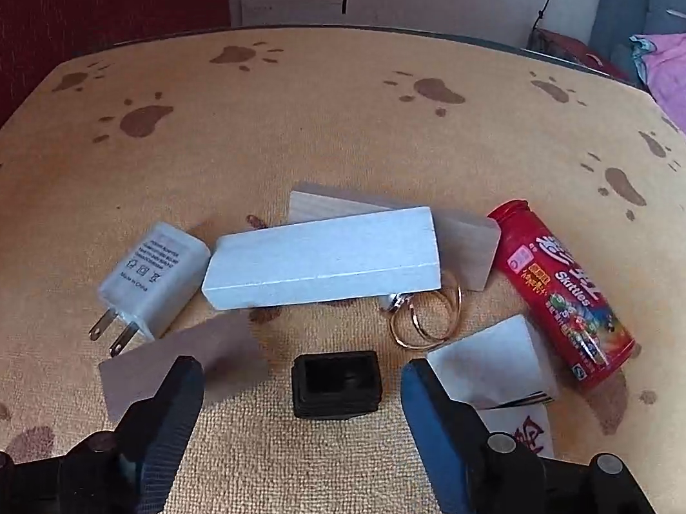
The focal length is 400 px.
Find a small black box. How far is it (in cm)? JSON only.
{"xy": [333, 386], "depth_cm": 12.1}
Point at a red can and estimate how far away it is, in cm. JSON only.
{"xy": [576, 317], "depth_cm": 13.1}
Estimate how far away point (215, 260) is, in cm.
16.1
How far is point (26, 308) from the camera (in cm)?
16.0
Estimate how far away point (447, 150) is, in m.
0.229
